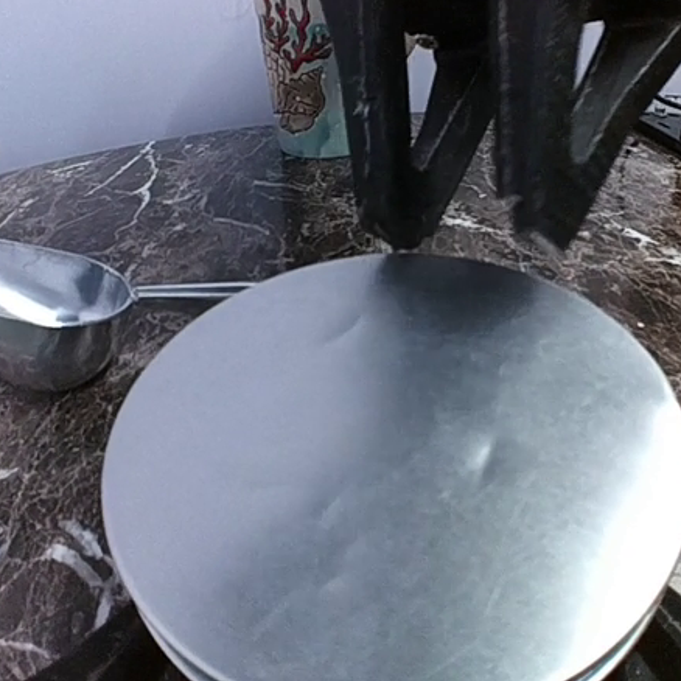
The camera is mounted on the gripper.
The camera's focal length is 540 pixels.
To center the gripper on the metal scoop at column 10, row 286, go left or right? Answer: That's left.
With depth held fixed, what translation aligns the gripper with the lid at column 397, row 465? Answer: Adjust 2 millimetres left and 42 millimetres up.
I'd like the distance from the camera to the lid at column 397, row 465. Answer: Roughly 67 millimetres.
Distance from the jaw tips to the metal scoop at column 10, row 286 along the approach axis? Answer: 85 millimetres or so.
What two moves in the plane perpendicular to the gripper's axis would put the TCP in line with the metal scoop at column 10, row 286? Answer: Shift 140 millimetres left and 30 millimetres up.
